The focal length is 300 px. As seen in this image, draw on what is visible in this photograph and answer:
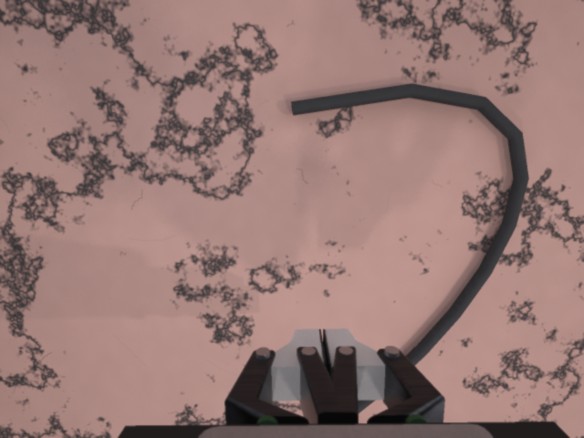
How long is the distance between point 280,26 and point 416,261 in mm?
123

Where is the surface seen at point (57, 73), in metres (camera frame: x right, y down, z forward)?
(-0.101, -0.062, 0.130)

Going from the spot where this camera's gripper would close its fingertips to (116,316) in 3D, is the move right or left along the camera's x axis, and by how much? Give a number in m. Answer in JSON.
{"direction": "left", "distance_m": 0.097}

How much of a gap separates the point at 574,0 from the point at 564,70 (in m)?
0.029

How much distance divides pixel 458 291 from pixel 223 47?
0.158 metres

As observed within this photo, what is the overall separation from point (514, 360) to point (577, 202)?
0.281 feet

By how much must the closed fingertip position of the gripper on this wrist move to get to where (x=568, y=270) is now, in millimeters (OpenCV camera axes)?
(126, -24, 31)

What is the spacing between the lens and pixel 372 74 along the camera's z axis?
13.3 cm

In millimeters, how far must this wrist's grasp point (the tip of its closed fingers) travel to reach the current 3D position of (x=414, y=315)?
59

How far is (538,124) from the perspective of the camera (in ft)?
0.455

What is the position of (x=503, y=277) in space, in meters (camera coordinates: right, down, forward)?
(0.105, 0.029, 0.150)

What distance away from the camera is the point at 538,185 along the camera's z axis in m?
0.143

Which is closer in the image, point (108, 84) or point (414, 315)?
point (108, 84)

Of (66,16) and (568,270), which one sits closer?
(66,16)

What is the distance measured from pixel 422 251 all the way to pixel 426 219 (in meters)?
0.016

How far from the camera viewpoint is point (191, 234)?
0.466ft

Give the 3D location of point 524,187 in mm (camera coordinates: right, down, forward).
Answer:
(106, -14, 137)

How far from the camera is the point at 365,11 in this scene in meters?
0.129

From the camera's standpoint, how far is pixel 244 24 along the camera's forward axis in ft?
0.422

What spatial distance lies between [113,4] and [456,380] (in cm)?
23.9

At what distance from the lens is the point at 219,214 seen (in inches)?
5.55

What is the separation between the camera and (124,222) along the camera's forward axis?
14.0 centimetres

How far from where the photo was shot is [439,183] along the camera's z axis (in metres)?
0.142
